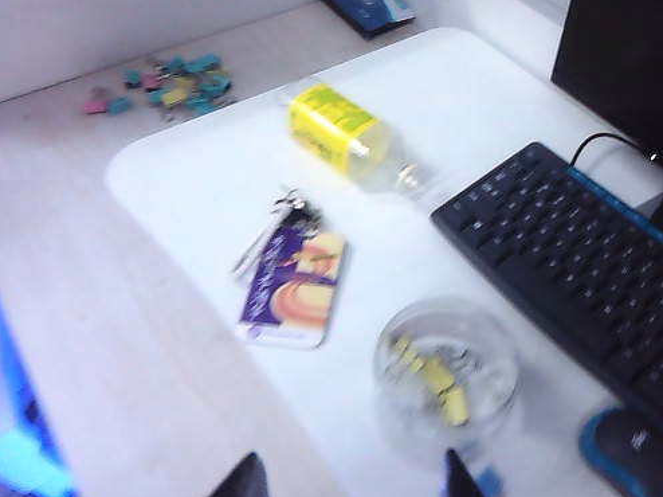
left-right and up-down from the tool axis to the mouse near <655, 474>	Right: 159 mm / down: 260 mm.
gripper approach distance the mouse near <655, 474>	190 mm.
